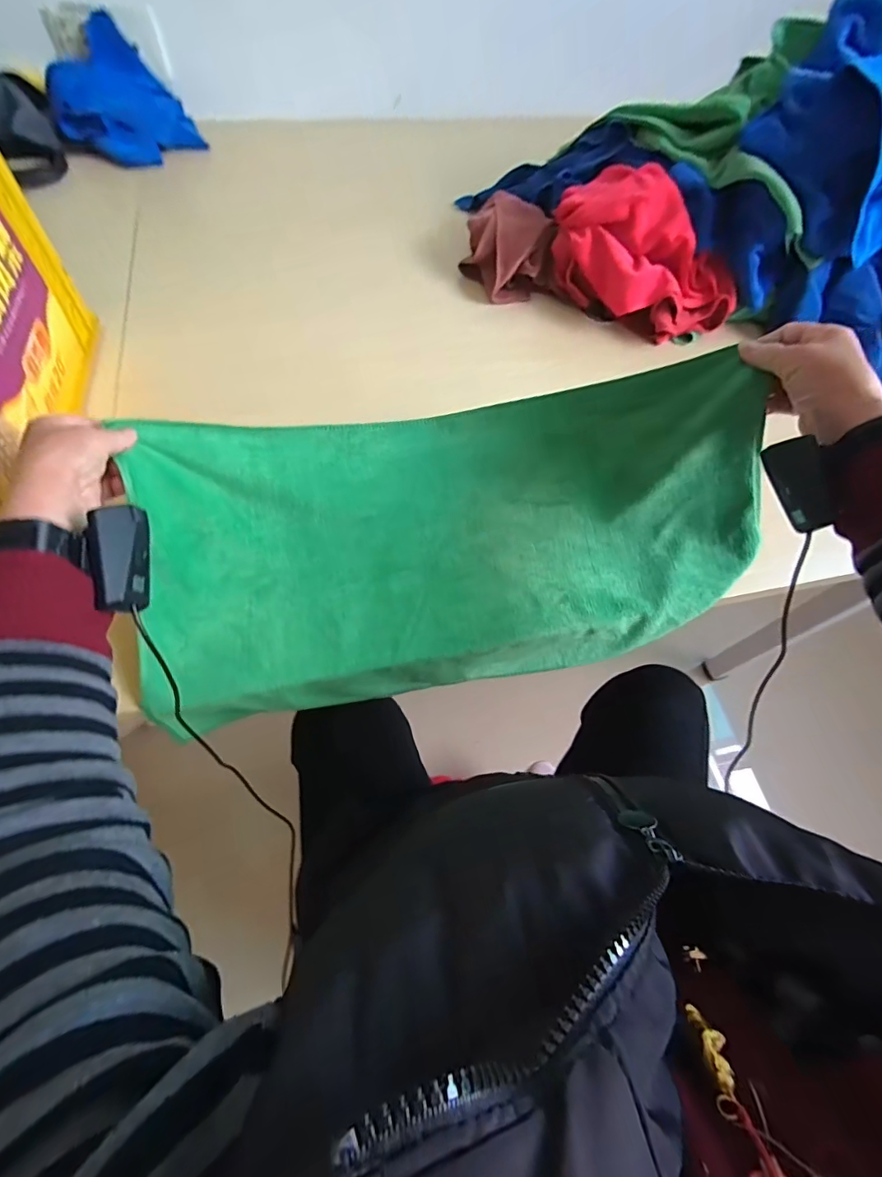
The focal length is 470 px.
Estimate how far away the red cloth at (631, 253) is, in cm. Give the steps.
Edges: (607, 167), (706, 334)
True size ≈ 28.2 cm
Apparent size = sqrt((706 - 607)^2 + (334 - 167)^2) = 194 px
Depth = focal length * true size / apparent size = 470 * 28.2 / 194 = 68.3 cm
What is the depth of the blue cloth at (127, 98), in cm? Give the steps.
Edges: (90, 10), (204, 150)
True size ≈ 33.5 cm
Apparent size = sqrt((204 - 90)^2 + (150 - 10)^2) = 181 px
Depth = focal length * true size / apparent size = 470 * 33.5 / 181 = 87.0 cm
